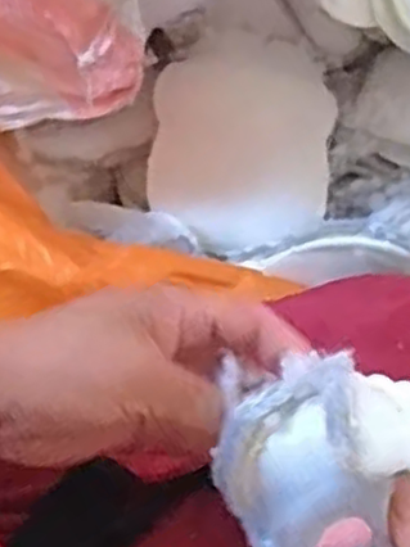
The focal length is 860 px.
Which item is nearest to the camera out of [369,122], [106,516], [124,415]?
[124,415]

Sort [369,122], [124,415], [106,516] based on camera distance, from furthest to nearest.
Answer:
1. [369,122]
2. [106,516]
3. [124,415]

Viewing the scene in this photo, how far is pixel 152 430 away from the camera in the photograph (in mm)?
388

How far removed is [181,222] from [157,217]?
0.066 ft

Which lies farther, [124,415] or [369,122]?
[369,122]

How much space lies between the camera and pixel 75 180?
2.394 feet

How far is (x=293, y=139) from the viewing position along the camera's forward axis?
0.684 meters

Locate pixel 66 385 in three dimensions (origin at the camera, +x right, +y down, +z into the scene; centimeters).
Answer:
(-5.2, 4.3, 33.1)

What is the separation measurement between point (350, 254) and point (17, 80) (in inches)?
10.66

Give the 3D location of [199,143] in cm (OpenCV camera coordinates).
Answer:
(-0.3, -10.7, 70.9)

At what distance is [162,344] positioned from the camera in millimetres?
360

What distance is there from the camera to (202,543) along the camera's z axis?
419 mm

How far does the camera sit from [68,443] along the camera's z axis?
1.157 ft

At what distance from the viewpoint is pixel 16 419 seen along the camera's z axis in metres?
0.340

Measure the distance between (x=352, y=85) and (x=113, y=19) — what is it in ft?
0.782

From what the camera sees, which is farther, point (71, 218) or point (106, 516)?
point (71, 218)

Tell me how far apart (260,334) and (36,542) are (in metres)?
0.141

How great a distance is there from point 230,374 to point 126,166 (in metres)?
0.409

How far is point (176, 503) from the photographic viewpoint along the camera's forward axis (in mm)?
420

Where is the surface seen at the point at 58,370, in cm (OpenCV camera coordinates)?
(-5.5, 3.7, 33.0)

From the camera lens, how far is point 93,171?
2.378 ft

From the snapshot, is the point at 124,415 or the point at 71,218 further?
the point at 71,218

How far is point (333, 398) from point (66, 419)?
106 mm
